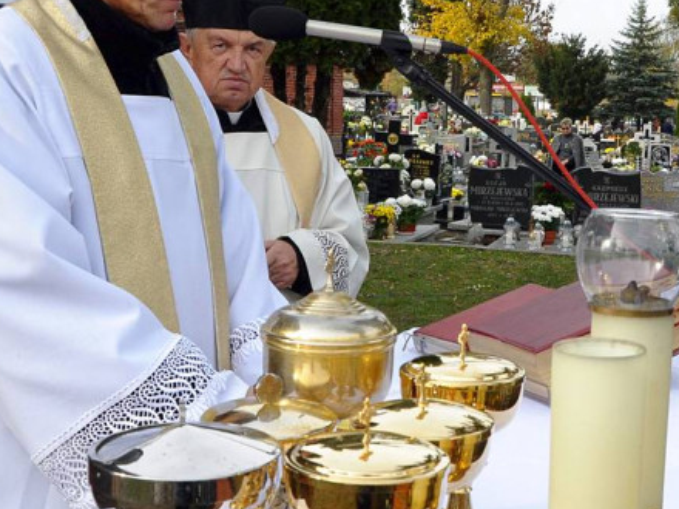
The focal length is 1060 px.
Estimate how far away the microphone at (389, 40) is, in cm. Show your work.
Edges: (248, 25), (464, 46)
Real span parallel to the image plane ~ 37.9 cm
Apparent span = sqrt((464 - 248)**2 + (46 - 25)**2) = 217 px
Distance from the camera = focal length * real span / apparent span = 1060 * 37.9 / 217 = 185.1 cm
